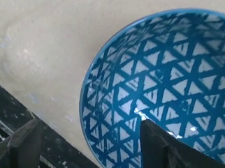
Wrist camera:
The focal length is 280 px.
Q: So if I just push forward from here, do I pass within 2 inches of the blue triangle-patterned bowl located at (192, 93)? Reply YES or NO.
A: NO
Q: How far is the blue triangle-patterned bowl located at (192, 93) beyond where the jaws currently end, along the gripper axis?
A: Around 44 millimeters
